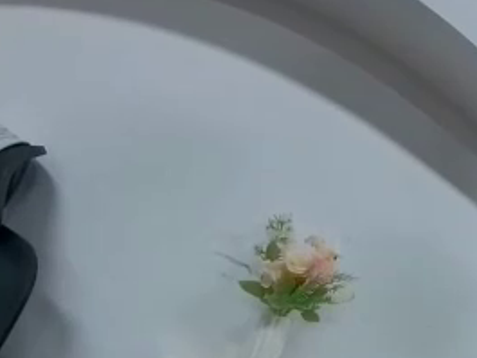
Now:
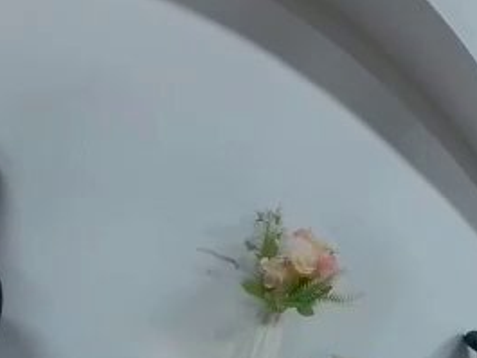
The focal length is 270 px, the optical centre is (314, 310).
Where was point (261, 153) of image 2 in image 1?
[274, 165]
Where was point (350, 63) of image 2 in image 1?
[360, 75]
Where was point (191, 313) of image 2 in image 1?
[207, 313]
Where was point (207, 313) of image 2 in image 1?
[222, 314]
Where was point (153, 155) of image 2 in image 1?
[177, 169]
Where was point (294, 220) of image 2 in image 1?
[309, 230]
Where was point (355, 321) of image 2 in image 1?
[376, 336]
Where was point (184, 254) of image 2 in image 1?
[202, 257]
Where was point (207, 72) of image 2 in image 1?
[223, 95]
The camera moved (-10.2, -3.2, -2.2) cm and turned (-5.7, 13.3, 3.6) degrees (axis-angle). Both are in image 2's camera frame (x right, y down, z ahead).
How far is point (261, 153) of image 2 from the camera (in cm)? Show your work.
Match in image 1: (274, 165)
Lens distortion: too large to triangulate
Depth ~ 41.8 cm
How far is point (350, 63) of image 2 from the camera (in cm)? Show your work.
Match in image 1: (360, 75)
Lens distortion: too large to triangulate
Depth ~ 40.4 cm
